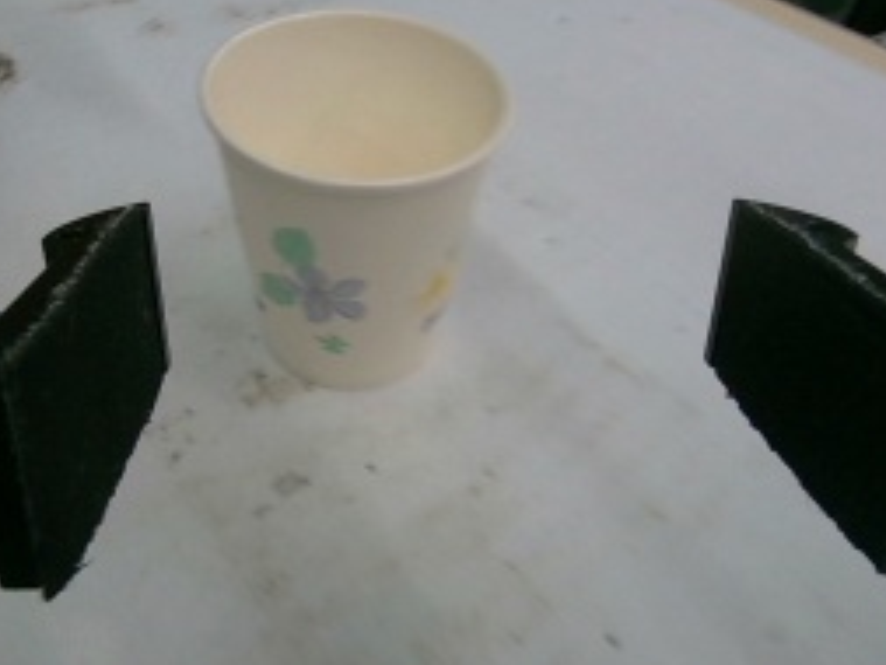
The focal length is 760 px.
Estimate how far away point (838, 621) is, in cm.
17.4
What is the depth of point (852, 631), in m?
0.17
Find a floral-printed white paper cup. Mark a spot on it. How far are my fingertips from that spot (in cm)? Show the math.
Where the fingertips would meet: at (437, 333), depth ~ 11.2 cm
Floral-printed white paper cup: at (355, 103), depth ~ 20.5 cm
Ahead = object depth - fingertip depth = 20.5 - 11.2 = 9.3 cm
Right of the fingertips ~ -1.5 cm
Down from the fingertips ~ -5.7 cm
Straight-line distance = sqrt(ahead**2 + right**2 + down**2) = sqrt(9.3**2 + (-1.5)**2 + (-5.7)**2) = 11.0 cm
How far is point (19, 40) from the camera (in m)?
0.34
